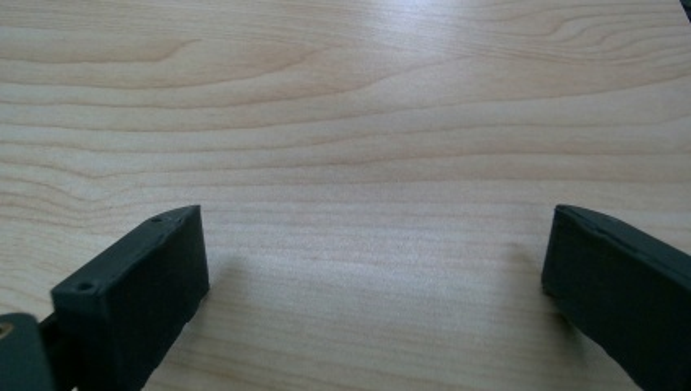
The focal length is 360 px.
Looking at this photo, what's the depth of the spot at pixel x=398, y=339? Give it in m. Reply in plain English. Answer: It's 0.092 m away.
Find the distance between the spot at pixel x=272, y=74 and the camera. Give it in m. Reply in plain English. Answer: About 0.136 m from the camera.
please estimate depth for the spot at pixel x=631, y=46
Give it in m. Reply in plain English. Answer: 0.135 m, roughly.
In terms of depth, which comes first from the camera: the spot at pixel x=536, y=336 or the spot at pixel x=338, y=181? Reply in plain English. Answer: Closer: the spot at pixel x=536, y=336
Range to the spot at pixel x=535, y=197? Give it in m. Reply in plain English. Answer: Depth: 0.109 m.
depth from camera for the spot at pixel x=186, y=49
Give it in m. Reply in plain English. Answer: Around 0.144 m.
